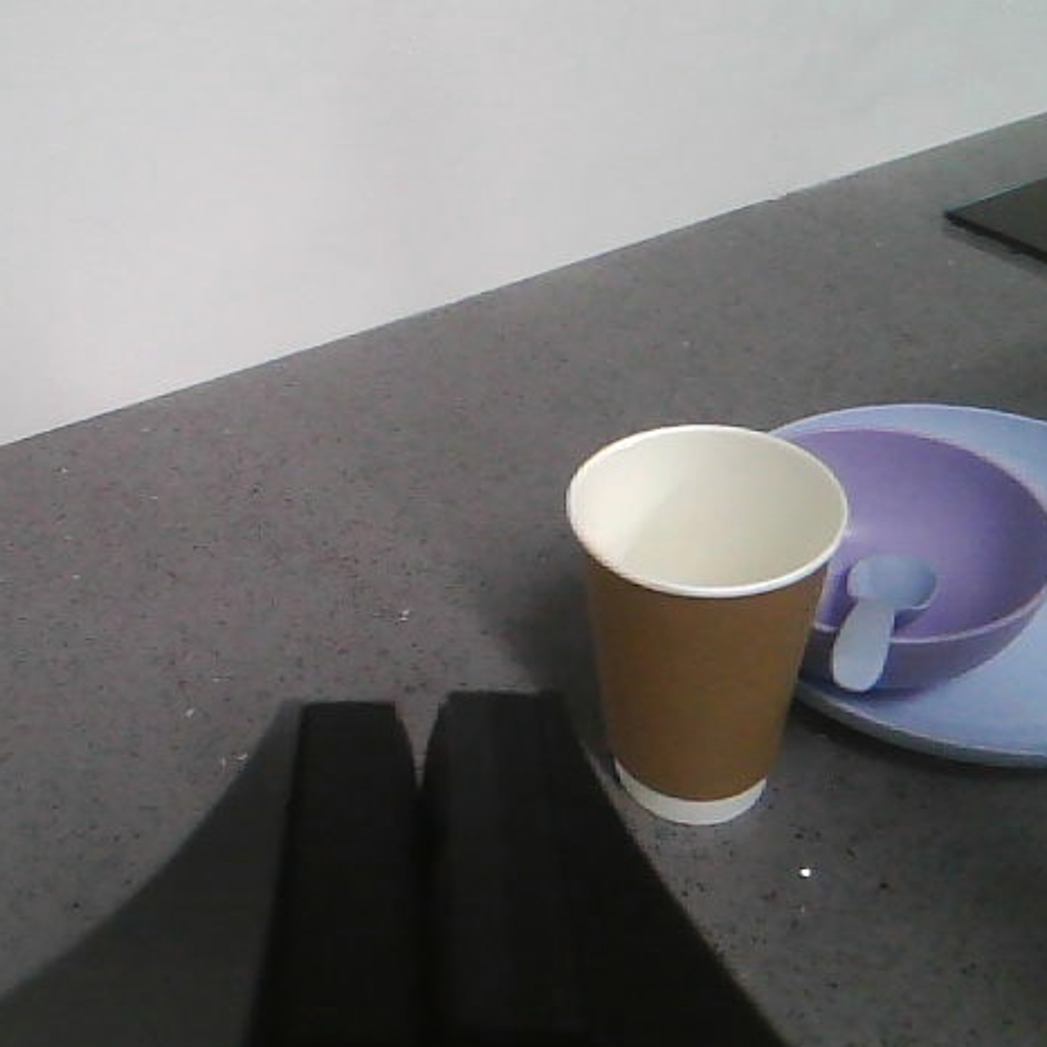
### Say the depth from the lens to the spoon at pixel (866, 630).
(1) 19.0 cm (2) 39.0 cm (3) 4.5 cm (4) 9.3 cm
(2)

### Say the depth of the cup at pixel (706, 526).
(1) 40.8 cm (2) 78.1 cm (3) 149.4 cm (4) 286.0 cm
(1)

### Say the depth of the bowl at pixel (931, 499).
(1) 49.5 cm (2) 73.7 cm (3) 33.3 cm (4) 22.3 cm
(1)

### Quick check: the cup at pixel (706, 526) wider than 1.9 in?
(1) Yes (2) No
(1)

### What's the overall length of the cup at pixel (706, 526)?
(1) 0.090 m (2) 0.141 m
(2)

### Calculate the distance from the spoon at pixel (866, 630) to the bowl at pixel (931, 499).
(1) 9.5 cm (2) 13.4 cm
(2)

